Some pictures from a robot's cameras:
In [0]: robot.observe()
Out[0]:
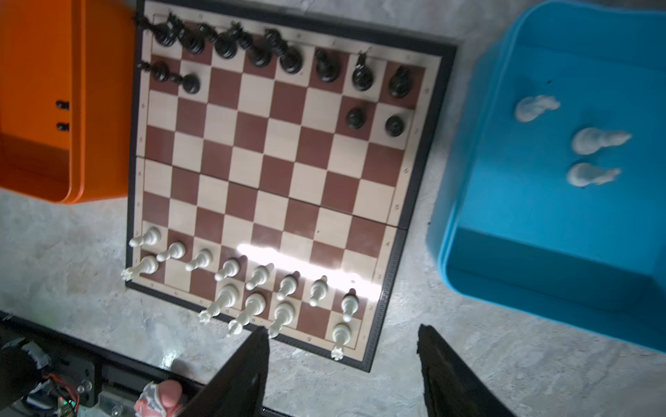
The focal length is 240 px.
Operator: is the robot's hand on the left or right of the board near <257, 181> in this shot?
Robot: right
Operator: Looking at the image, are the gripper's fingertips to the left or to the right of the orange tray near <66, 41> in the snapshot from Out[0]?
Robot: right
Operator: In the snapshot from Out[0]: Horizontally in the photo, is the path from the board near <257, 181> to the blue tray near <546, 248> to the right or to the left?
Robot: right
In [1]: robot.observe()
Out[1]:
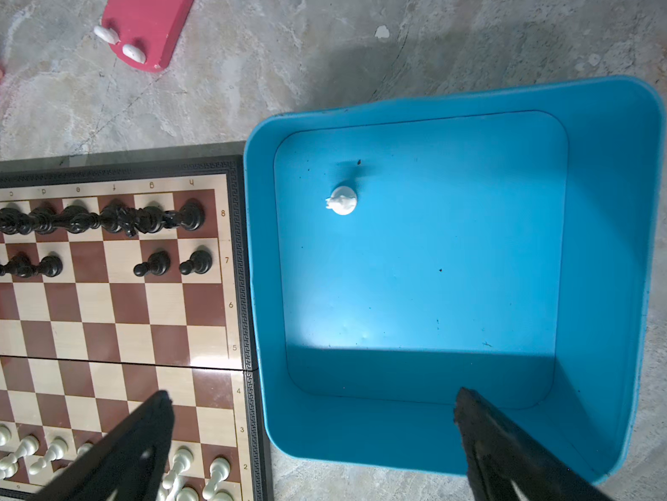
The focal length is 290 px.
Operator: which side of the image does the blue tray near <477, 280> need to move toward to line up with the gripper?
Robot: left
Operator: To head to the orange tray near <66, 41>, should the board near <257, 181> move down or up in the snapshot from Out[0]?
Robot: up
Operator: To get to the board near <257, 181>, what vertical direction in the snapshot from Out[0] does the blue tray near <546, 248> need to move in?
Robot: up
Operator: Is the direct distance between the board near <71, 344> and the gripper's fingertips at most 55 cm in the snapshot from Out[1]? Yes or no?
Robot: yes
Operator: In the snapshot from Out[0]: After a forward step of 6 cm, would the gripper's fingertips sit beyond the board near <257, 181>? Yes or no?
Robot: no
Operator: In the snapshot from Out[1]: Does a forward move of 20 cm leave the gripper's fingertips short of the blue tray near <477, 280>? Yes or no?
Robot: no
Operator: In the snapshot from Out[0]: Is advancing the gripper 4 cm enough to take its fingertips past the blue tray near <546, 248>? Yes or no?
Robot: no
